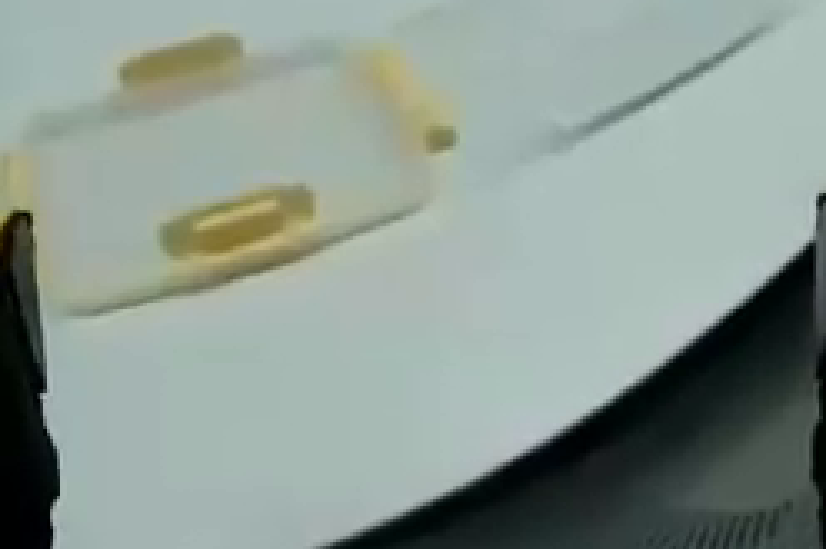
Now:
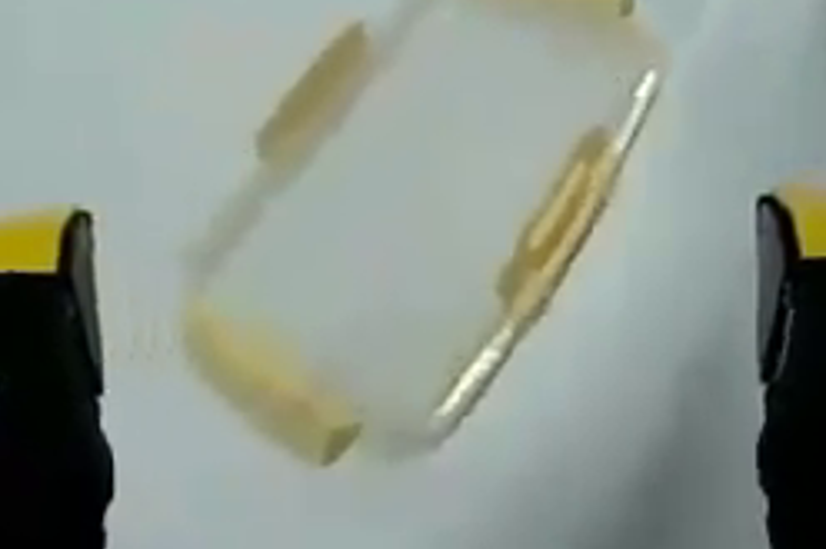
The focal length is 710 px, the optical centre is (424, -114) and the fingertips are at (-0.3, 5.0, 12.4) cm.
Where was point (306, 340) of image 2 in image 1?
[58, 205]
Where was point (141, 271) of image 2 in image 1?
[11, 110]
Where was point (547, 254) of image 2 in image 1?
[219, 247]
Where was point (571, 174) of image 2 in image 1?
[260, 202]
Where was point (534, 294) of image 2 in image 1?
[192, 265]
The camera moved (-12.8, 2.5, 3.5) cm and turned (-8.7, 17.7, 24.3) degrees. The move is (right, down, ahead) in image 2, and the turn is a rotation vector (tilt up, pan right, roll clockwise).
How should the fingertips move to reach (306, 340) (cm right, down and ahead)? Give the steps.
Match in image 1: (58, 205)
Lens distortion: too large to triangulate
Depth by eye ≈ 19.3 cm
Right of the camera ≈ -3.8 cm
Down from the camera ≈ 14.7 cm
Offset = (right, down, depth) - fingertips = (-3.8, 14.7, 19.3) - (-0.3, 5.0, 12.4) = (-3.5, 9.7, 6.9) cm
Between the fingers? no
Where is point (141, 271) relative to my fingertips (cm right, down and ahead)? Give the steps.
Match in image 1: (11, 110)
Lens distortion: too large to triangulate
Depth by eye ≈ 21.6 cm
Right of the camera ≈ -10.3 cm
Down from the camera ≈ 14.0 cm
Offset = (right, down, depth) - fingertips = (-10.3, 14.0, 21.6) - (-0.3, 5.0, 12.4) = (-10.0, 9.0, 9.2) cm
Between the fingers? no
